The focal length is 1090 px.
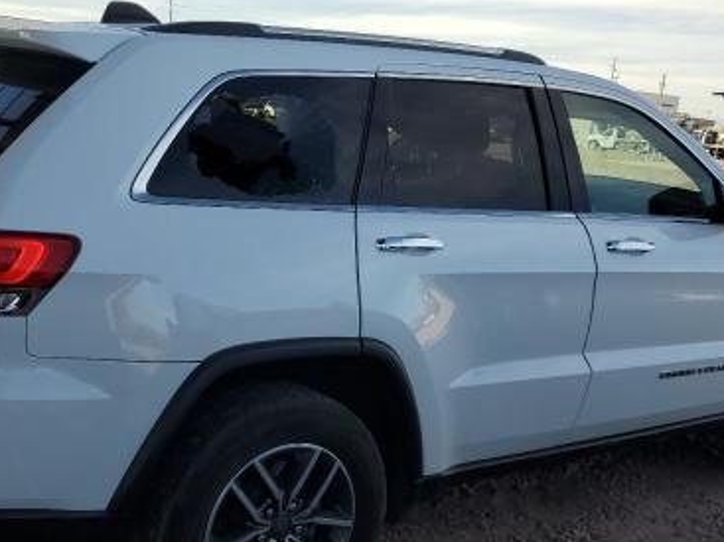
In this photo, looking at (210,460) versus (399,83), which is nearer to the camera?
(210,460)

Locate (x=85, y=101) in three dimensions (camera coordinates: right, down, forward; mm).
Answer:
(-747, -458, 2954)

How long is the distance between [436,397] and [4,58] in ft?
5.54

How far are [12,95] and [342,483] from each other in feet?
4.91

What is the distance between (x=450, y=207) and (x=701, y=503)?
7.09 feet

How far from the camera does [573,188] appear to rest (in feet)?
13.2

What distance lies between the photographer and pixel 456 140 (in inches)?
147

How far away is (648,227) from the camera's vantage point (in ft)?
13.9

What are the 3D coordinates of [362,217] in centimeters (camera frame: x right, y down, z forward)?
(0, -16, 333)

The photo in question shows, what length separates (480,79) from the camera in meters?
3.84

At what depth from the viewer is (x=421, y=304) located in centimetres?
340

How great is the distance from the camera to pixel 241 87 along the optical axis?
321cm

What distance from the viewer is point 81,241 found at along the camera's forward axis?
277cm

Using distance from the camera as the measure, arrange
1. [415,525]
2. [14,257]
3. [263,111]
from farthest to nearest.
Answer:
[415,525] → [263,111] → [14,257]

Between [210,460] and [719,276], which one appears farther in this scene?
[719,276]

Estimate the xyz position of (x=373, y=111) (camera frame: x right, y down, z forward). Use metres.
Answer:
(0.04, -0.51, 3.51)

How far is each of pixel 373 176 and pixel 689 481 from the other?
2.63 meters

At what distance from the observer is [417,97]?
3.64m

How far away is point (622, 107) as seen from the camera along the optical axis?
4.35 meters

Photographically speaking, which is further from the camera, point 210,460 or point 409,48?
point 409,48

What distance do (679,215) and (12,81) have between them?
8.68 ft

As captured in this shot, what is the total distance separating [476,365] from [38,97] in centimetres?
162

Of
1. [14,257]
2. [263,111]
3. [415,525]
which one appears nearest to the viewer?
[14,257]
